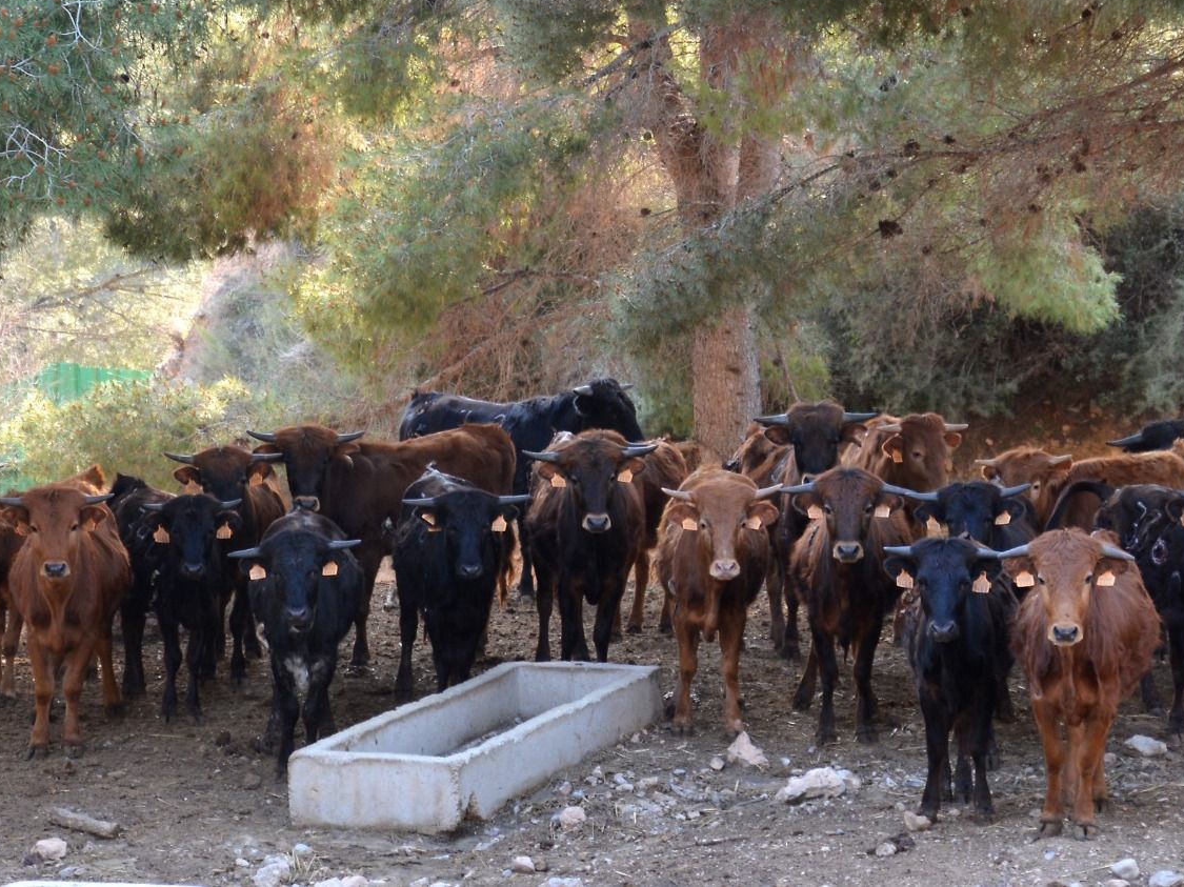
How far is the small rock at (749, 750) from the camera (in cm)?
919.5
